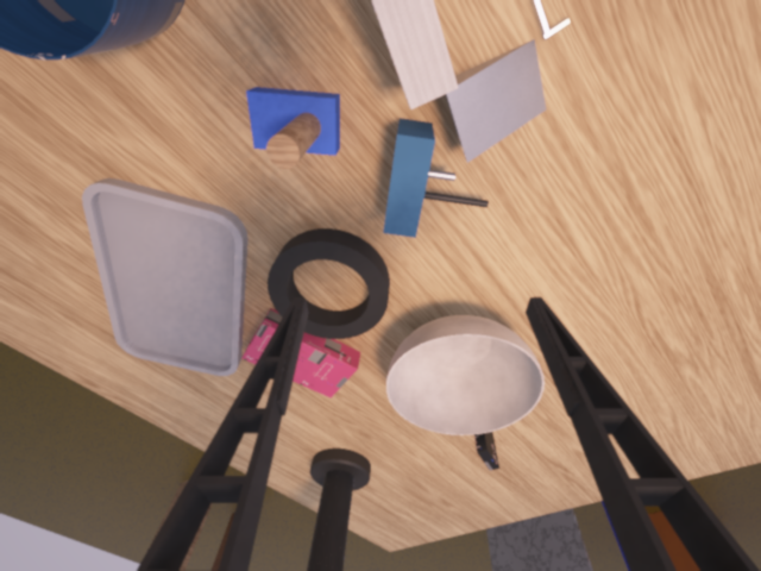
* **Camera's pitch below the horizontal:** 54°
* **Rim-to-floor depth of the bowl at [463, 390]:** 2 inches
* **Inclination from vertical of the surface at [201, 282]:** 90°
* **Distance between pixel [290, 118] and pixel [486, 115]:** 5 inches
